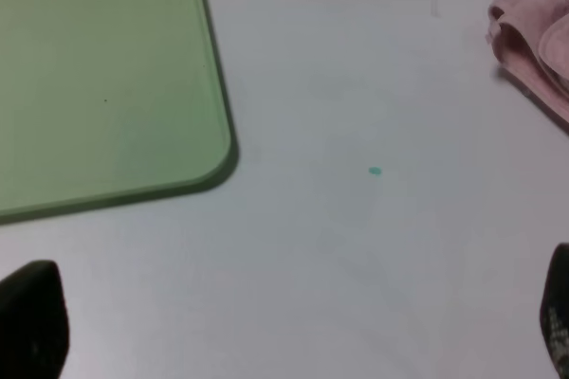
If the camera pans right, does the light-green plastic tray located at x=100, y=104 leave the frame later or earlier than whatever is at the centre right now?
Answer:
Earlier.
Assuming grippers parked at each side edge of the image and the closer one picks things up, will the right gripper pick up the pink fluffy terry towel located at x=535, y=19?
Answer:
Yes.
